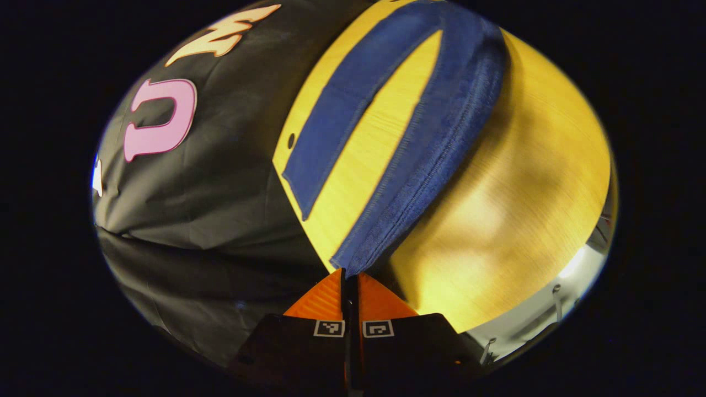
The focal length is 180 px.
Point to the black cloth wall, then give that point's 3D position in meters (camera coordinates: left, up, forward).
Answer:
[209, 182], at (0.597, 0.094, 0.558)

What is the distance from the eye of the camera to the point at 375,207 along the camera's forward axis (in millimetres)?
231

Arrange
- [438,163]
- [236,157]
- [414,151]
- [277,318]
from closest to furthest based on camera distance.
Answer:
[277,318] → [438,163] → [414,151] → [236,157]

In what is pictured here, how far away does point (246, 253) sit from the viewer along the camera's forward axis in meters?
0.87

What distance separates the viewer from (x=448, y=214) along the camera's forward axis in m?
0.16

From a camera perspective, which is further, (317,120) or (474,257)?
(317,120)

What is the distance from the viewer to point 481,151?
0.13 m

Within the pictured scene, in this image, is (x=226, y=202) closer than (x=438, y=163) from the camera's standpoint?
No

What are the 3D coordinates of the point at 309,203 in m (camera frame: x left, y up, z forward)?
(0.096, -0.003, 0.381)

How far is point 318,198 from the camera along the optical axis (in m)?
0.35

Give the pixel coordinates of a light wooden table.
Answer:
(524, 182)

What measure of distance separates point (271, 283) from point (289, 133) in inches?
32.08

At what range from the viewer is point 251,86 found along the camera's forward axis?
1.398 ft

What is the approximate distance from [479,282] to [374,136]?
9.80 inches

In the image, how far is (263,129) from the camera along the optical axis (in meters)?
0.59

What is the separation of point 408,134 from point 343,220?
179 millimetres

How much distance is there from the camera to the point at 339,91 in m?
0.31

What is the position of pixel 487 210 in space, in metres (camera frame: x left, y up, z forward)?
(-0.125, -0.009, 0.128)

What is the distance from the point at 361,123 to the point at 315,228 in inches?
9.79
